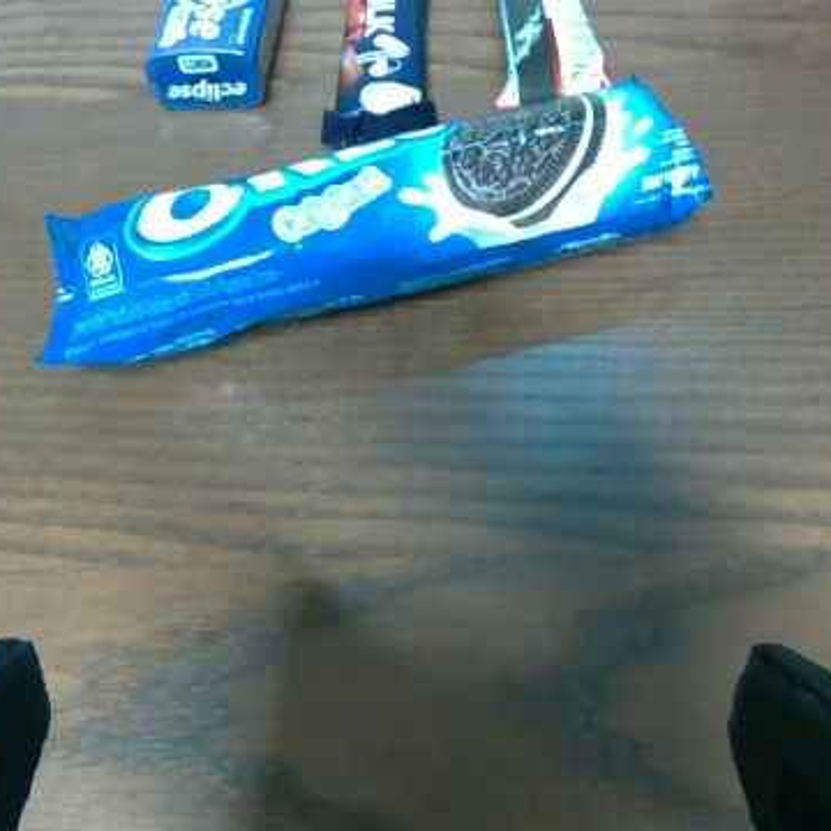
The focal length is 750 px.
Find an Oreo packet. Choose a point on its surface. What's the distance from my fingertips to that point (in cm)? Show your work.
Where the fingertips would meet: pixel (373, 681), depth ≈ 9.5 cm
Oreo packet: pixel (377, 220), depth ≈ 19.2 cm
Ahead = object depth - fingertip depth = 19.2 - 9.5 = 9.7 cm
Right of the fingertips ≈ 0.0 cm
Down from the fingertips ≈ -8.4 cm
Distance = sqrt(ahead^2 + right^2 + down^2) = sqrt(9.7^2 + 0.0^2 + (-8.4)^2) = 12.8 cm
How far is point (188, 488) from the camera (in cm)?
20.1
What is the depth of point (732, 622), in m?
0.175
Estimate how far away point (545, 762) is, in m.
0.164
